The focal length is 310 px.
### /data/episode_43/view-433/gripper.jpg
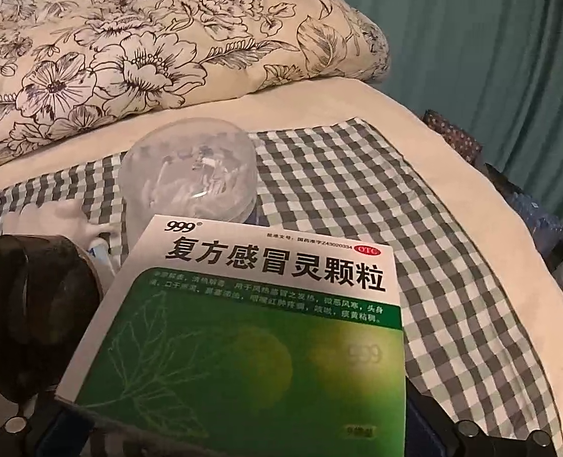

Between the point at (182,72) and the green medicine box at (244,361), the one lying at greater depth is the point at (182,72).
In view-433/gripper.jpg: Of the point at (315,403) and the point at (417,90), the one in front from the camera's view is the point at (315,403).
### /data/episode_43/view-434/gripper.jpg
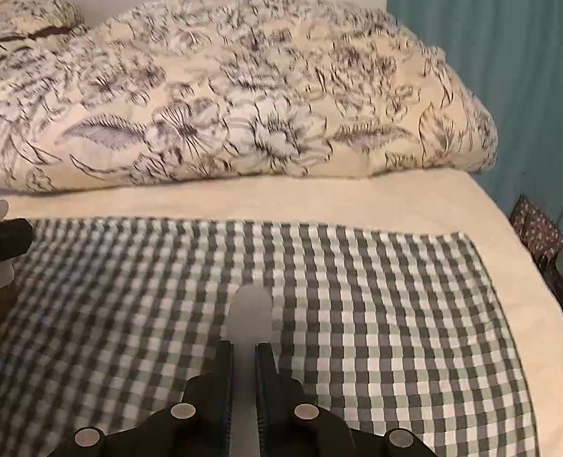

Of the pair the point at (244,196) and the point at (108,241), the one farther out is the point at (244,196).
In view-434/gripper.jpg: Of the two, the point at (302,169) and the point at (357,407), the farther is the point at (302,169).
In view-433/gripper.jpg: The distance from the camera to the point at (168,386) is 6.6 cm.
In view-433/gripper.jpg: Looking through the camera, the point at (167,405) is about 6.2 cm away.
